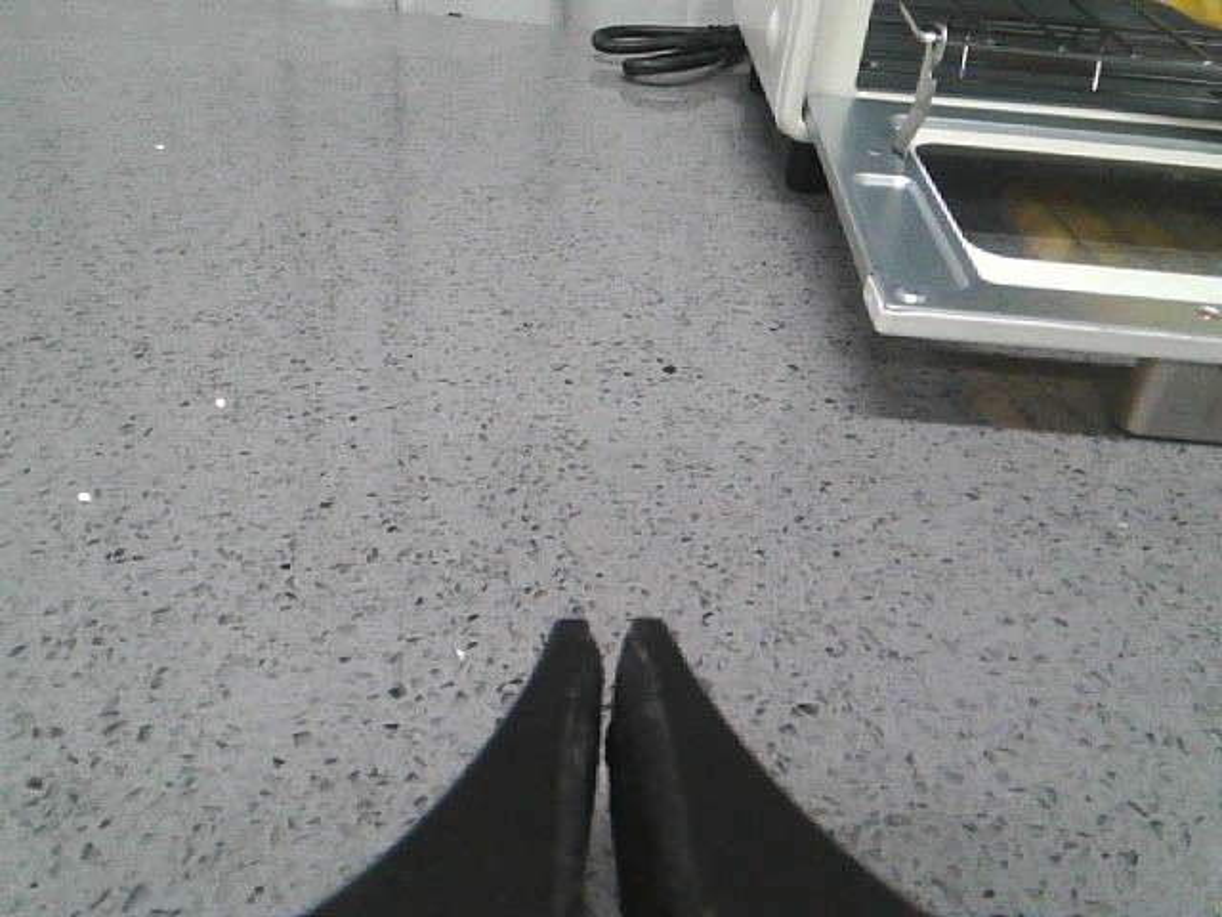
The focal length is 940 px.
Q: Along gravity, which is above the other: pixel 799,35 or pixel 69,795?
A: Pixel 799,35
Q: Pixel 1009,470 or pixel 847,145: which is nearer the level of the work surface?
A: Pixel 1009,470
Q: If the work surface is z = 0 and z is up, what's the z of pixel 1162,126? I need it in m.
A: About 0.042 m
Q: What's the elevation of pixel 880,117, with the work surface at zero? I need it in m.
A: About 0.042 m
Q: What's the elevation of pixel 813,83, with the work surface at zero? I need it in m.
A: About 0.047 m
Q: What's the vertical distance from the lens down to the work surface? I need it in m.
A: About 0.140 m
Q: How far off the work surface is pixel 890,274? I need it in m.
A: About 0.036 m
